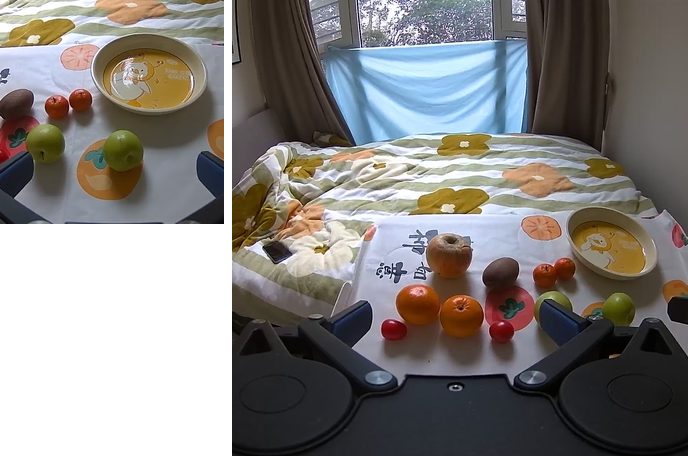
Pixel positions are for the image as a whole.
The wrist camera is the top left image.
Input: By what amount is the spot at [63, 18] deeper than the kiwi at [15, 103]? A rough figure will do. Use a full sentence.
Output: Compared with the kiwi at [15, 103], the spot at [63, 18] is farther from the lens by 0.54 m.
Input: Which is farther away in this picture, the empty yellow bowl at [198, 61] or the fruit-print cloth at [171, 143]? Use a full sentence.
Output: Ranking the empty yellow bowl at [198, 61] and the fruit-print cloth at [171, 143] by depth, the farther comes out as the empty yellow bowl.
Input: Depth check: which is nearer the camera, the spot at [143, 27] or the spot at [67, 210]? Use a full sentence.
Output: Looking at the spot at [143, 27] and the spot at [67, 210], what sits nearer the lens is the spot at [67, 210].
